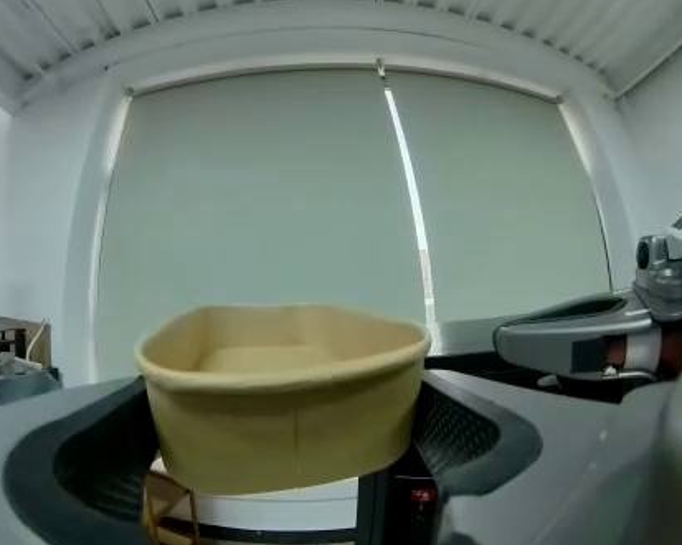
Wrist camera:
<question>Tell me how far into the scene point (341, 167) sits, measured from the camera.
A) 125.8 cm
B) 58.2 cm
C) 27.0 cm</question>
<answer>A</answer>
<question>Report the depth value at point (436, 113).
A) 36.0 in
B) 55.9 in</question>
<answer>B</answer>
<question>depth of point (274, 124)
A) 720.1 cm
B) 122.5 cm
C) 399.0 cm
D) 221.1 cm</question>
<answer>B</answer>
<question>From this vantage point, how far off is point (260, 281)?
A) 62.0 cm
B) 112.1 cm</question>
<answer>B</answer>
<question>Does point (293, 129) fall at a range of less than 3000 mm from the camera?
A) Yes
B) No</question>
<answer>A</answer>
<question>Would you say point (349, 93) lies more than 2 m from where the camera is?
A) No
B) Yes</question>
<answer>A</answer>
